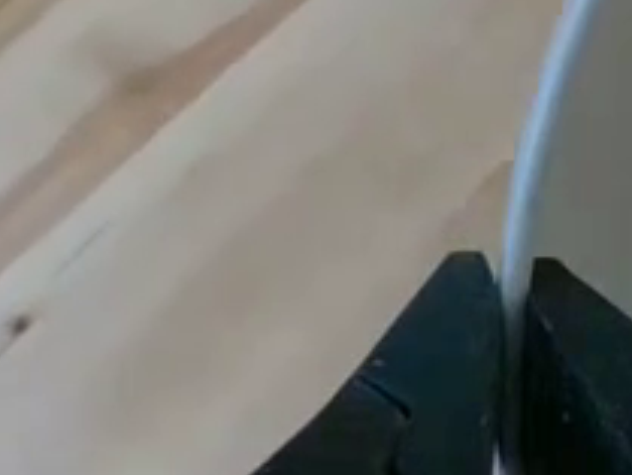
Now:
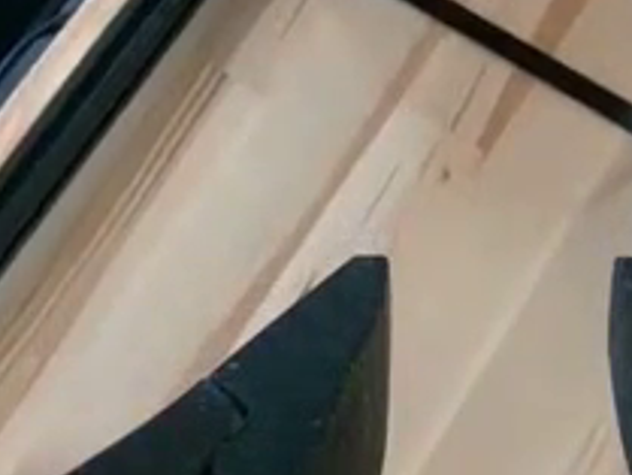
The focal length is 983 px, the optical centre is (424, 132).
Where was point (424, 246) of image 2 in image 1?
out of view
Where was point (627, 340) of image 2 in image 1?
on the gripper
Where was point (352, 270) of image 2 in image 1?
on the gripper
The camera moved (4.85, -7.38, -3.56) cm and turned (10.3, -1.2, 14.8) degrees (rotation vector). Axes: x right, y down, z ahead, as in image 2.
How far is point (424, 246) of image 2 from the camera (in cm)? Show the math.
In image 1: out of view, so can't triangulate
Depth ~ 39.7 cm
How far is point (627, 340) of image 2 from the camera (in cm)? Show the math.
In image 1: it moves with the camera, so can't triangulate
Depth ~ 9.9 cm
